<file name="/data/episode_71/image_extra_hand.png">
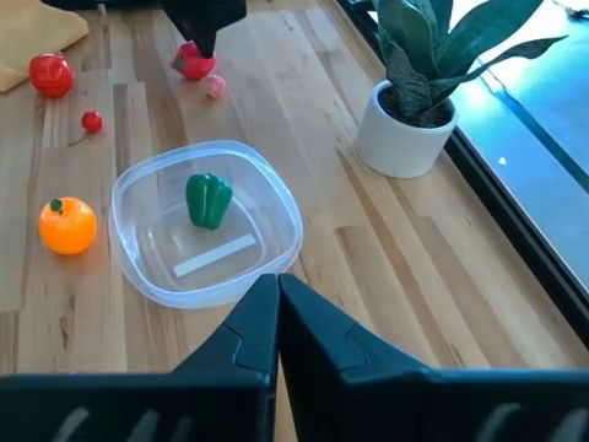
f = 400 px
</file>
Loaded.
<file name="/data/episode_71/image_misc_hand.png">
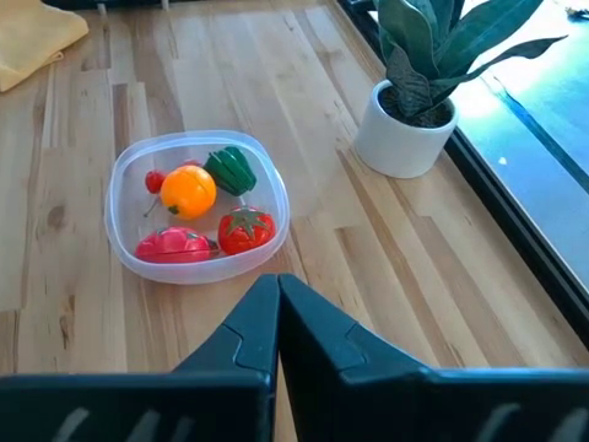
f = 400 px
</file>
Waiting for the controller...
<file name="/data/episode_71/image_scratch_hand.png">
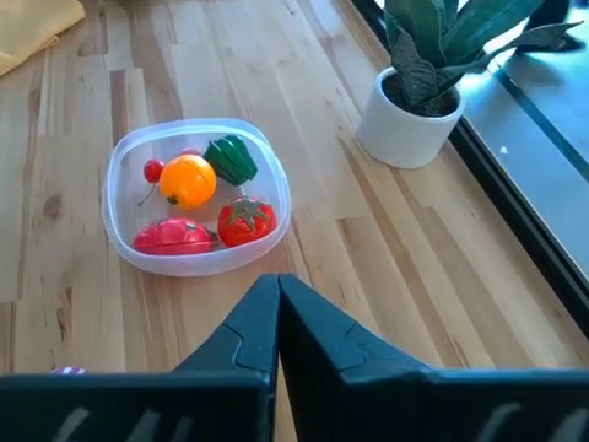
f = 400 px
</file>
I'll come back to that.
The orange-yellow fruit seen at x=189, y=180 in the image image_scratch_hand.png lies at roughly 39.7 cm from the camera.
